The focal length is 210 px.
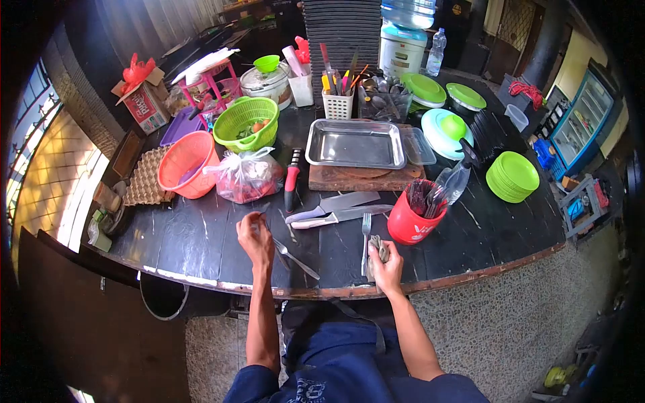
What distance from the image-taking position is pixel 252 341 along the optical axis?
35.6 cm

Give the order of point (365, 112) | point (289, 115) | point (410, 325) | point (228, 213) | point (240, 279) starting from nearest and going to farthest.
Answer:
point (410, 325)
point (240, 279)
point (228, 213)
point (365, 112)
point (289, 115)

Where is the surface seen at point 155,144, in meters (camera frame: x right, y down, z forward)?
(-0.948, -0.314, 0.835)

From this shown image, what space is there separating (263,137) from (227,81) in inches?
16.68

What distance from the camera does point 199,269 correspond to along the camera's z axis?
20.88 inches

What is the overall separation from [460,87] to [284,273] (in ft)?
3.63

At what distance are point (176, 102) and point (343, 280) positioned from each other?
1.29 metres

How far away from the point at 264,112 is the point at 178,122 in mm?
619

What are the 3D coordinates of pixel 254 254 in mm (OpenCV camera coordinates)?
(-155, 120, 427)

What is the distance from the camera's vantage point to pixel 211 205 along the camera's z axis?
0.64 m

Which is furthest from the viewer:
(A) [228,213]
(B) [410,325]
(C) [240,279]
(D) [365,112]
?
(D) [365,112]

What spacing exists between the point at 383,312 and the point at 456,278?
24.0 cm

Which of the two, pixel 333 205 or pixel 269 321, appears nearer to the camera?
pixel 269 321

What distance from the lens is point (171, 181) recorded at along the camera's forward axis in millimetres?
618

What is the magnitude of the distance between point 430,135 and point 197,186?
0.85 m

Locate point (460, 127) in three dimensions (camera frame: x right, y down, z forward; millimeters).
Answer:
(495, -264, 600)

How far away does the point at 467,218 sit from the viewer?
561mm

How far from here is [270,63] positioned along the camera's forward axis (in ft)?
2.29

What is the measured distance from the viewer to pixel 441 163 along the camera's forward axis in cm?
65.7

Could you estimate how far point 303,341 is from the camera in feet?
1.39

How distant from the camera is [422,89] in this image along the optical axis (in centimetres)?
72.6

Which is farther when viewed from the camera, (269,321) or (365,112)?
(365,112)

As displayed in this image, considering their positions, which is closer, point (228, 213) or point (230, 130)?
point (228, 213)
